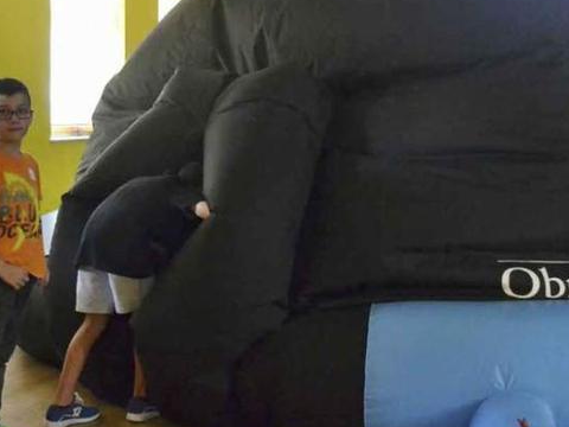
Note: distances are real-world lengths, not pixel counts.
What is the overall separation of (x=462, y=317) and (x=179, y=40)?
71.3 inches

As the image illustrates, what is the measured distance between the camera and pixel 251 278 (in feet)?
9.72

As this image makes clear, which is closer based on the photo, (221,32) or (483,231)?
(483,231)

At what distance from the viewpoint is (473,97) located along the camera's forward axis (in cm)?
313

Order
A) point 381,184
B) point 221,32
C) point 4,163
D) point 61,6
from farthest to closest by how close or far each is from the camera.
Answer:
point 61,6 > point 221,32 > point 381,184 > point 4,163

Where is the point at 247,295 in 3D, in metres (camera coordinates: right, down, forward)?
(-0.12, 0.27, 2.96)

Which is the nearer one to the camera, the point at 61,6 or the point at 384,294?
the point at 384,294

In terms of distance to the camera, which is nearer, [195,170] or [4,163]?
[4,163]

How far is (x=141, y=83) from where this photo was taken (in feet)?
13.2

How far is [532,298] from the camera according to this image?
2.94 meters

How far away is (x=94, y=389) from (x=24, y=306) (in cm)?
87

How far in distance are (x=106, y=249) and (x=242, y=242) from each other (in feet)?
1.59

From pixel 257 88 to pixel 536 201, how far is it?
1.03 meters

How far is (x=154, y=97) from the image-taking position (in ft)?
13.0

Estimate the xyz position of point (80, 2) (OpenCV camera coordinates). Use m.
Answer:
(-1.63, -1.68, 7.13)

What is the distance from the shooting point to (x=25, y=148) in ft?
21.1

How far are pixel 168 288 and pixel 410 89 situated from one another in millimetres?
1099

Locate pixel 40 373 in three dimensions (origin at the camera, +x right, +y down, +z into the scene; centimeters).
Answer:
(-105, 69, 384)

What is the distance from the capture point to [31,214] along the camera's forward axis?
106 inches

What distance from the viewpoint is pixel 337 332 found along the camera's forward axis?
2906 millimetres

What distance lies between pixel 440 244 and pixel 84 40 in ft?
16.2

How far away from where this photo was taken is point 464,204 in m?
3.03

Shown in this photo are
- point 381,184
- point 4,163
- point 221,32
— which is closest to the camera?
point 4,163
